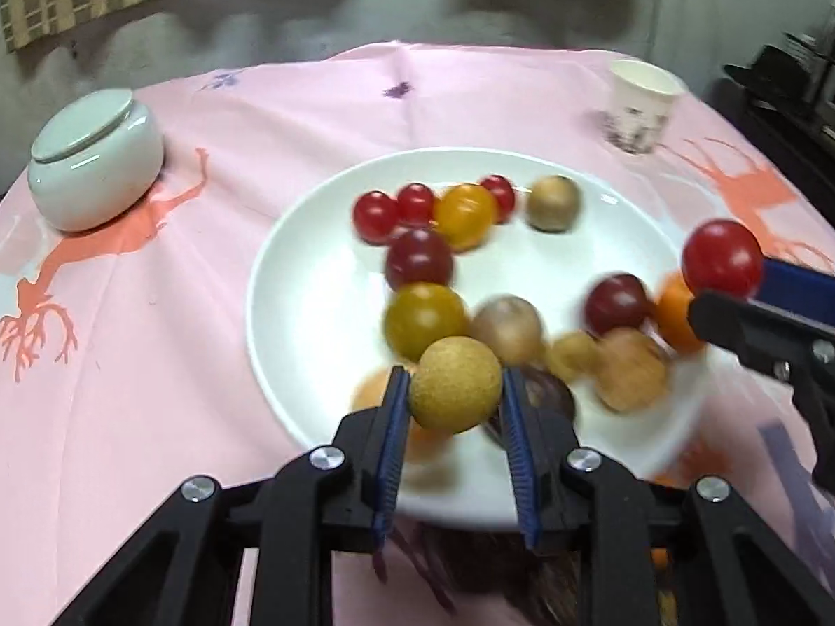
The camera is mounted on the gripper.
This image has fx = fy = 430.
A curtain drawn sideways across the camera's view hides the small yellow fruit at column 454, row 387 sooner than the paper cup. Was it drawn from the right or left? left
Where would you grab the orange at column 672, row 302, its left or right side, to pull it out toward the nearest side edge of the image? right
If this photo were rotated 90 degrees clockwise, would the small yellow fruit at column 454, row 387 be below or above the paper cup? above
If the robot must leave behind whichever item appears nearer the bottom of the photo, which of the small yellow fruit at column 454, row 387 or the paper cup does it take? the paper cup
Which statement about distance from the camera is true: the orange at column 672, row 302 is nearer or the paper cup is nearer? the orange is nearer
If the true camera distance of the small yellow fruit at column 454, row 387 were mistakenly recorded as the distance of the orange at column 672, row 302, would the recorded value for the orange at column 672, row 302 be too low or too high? too low
